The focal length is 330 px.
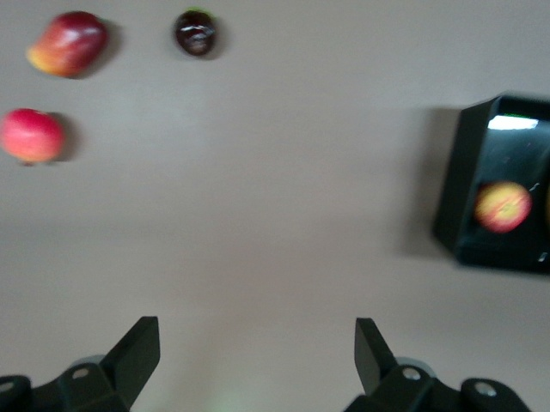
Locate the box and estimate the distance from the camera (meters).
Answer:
(461, 181), 0.486 meters

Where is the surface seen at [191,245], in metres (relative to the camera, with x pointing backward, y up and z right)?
(-0.580, -0.062, -0.151)

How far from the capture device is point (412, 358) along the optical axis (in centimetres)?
62.2

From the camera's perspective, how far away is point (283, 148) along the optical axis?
540 mm

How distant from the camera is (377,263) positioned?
58.1 cm

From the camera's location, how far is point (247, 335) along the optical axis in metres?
0.617

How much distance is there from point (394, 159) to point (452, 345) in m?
0.369

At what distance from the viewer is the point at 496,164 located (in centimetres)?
53.8

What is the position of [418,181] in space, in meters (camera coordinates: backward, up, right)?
(-0.548, 0.047, 0.233)

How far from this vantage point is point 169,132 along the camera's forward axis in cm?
53.8

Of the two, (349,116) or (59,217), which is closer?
(349,116)

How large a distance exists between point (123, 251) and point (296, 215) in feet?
1.020

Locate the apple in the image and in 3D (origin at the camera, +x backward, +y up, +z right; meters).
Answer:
(504,205), at (-0.488, 0.006, 0.334)

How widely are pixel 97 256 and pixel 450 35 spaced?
683 mm

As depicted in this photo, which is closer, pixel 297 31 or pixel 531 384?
pixel 297 31

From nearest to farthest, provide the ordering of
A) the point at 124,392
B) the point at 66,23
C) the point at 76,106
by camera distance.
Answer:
1. the point at 124,392
2. the point at 66,23
3. the point at 76,106

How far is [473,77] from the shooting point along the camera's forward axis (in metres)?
0.510

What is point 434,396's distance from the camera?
0.324 feet

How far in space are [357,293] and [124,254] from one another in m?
0.421
